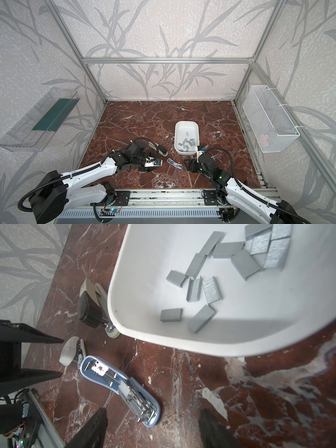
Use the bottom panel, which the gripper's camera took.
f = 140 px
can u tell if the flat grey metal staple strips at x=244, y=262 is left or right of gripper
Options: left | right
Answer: right
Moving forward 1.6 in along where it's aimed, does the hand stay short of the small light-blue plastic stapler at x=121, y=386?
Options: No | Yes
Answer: Yes
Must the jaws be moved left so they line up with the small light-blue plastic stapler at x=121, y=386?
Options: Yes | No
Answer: Yes
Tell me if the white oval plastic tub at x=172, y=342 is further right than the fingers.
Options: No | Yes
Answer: Yes
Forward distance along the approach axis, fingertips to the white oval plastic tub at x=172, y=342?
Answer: 1.3 cm
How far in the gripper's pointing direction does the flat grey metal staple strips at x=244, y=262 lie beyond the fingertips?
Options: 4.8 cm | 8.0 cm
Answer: 8.0 cm
